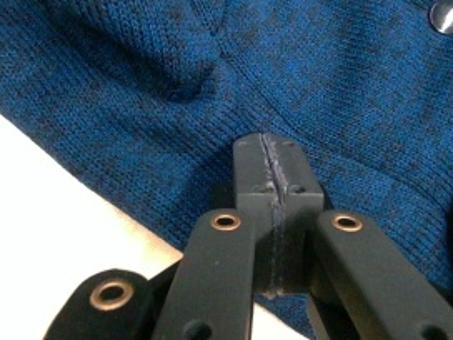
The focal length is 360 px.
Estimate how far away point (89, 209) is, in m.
0.110
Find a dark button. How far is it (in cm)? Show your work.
Pixel: (447, 17)
Edge pixels: (446, 0), (446, 34)
Apparent size = 34 − 0 = 34 px
Real size ≈ 1.3 cm
Depth = focal length × real size ÷ apparent size = 360 × 1.3 ÷ 34 = 13.8 cm
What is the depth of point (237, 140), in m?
0.104
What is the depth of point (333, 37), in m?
0.135
